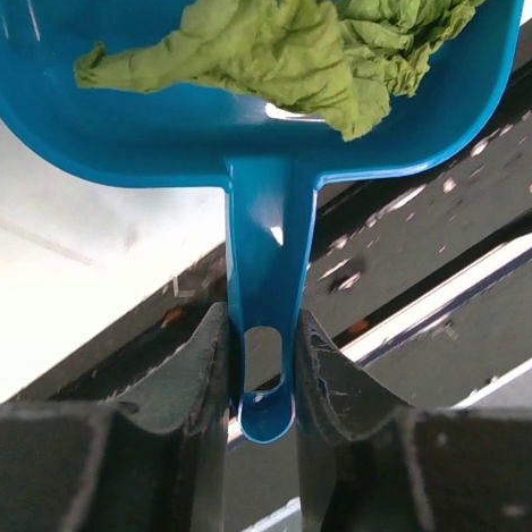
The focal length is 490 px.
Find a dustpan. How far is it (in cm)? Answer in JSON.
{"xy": [192, 135], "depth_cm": 12.3}
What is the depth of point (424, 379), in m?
0.232
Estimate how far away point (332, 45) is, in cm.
9.8
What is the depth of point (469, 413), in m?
0.034
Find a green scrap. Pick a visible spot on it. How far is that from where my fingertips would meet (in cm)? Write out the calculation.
Where the fingertips would meet: pixel (268, 320), depth ~ 14.9 cm
Green scrap: pixel (289, 47), depth ~ 9.7 cm
Forward = object depth - fingertip depth = 9.7 - 14.9 = -5.2 cm
Right of the fingertips ~ 0.5 cm
Down from the fingertips ~ -6.1 cm
Straight-line distance = sqrt(forward**2 + right**2 + down**2) = sqrt((-5.2)**2 + 0.5**2 + (-6.1)**2) = 8.0 cm
